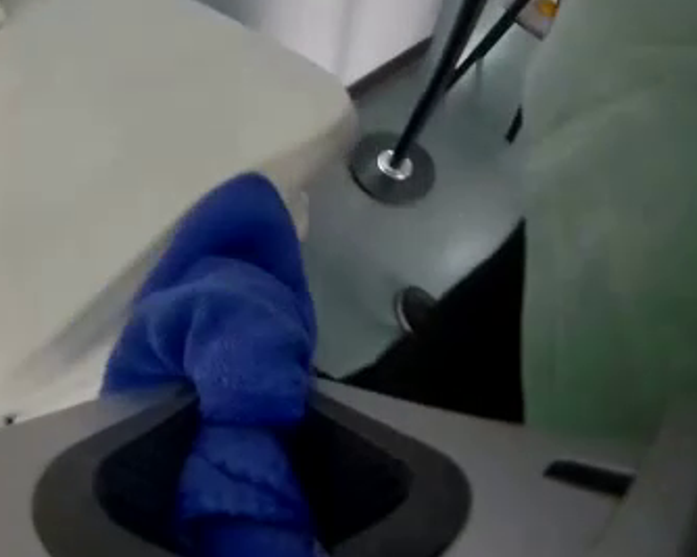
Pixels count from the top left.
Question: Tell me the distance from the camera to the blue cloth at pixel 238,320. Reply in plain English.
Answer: Looking through the camera, the blue cloth at pixel 238,320 is about 94 mm away.

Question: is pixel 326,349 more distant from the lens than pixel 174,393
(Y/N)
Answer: Y

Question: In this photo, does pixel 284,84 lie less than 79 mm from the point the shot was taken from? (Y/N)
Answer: N

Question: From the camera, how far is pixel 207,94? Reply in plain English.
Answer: From the lens, pixel 207,94 is about 132 mm away.

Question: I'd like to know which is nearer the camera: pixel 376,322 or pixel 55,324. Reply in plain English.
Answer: Of pixel 376,322 and pixel 55,324, the lower depth value goes to pixel 55,324.

